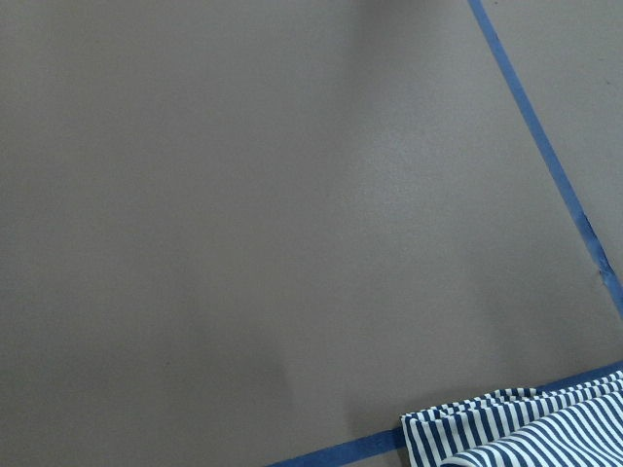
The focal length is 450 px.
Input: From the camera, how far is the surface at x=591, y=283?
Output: 27.5 centimetres
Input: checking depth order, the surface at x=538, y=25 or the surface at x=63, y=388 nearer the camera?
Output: The surface at x=63, y=388
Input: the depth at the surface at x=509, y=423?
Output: 23.6 centimetres
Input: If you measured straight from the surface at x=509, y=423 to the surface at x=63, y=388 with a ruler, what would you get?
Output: 23.1 centimetres
